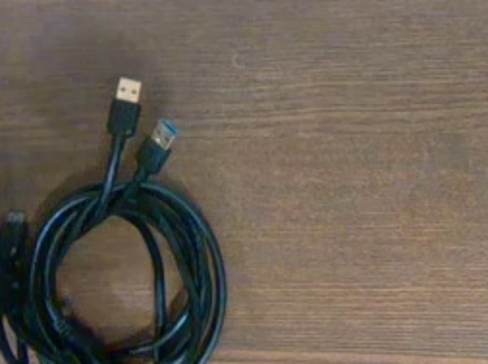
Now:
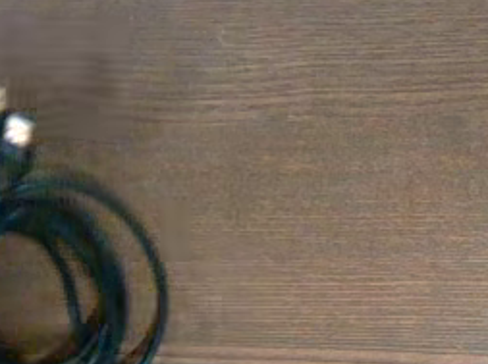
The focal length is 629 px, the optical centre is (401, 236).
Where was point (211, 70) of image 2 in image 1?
[225, 90]
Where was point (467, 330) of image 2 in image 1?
[466, 334]
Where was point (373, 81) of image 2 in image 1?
[377, 101]
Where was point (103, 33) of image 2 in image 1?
[125, 57]
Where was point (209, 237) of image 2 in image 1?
[221, 247]
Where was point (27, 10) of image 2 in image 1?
[55, 36]
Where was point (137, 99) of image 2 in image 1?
[156, 117]
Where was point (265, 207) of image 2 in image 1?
[274, 218]
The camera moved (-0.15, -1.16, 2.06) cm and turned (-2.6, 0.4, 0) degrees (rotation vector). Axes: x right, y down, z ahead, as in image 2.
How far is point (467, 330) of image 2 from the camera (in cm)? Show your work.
In image 1: (466, 334)
Lens distortion: small
Corrected for the turn = (466, 334) rotated by (2.6, -0.4, 0) degrees = (461, 305)
Shift in y = 305 - 330 = -25 px
Pixels from centre = 305 - 236 = 69 px
Depth = (focal length * move down - pixels from centre * move ahead) / shift = (629 * (-1.16) - 69 * 2.06) / (-25) = (-729.64 - 142.14) / (-25) = -871.78 / (-25) = 34.9 cm
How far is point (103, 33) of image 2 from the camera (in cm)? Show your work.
In image 1: (125, 57)
Lens distortion: small
Corrected for the turn = (125, 57) rotated by (2.6, -0.4, 0) degrees = (116, 25)
Shift in x = 116 - 103 = 13 px
Pixels from centre = 116 - 401 = -285 px
Depth = (focal length * move right - pixels from centre * move ahead) / shift = (629 * (-0.15) - (-285) * 2.06) / 13 = (-94.35 - (-587.1)) / 13 = 492.75 / 13 = 37.9 cm
